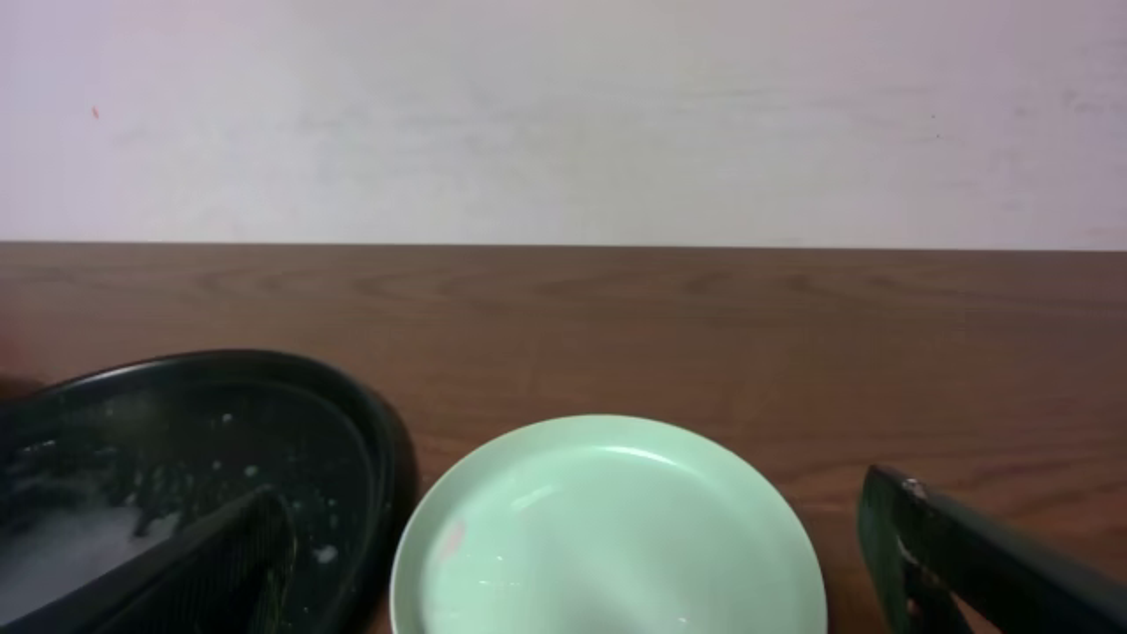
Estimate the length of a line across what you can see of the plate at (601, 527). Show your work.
Physical size ≈ 18.9 cm
Edges: (407, 524), (800, 524)
Size in the image = 800 - 407 = 393 px
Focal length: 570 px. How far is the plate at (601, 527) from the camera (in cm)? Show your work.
Distance from the camera = focal length · physical size / size in the image = 570 · 18.9 / 393 = 27.4 cm
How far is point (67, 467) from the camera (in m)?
0.369
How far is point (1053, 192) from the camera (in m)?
0.520
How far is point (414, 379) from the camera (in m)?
0.440
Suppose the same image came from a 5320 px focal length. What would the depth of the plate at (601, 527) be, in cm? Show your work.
Distance from the camera = focal length · physical size / size in the image = 5320 · 18.9 / 393 = 255.8 cm
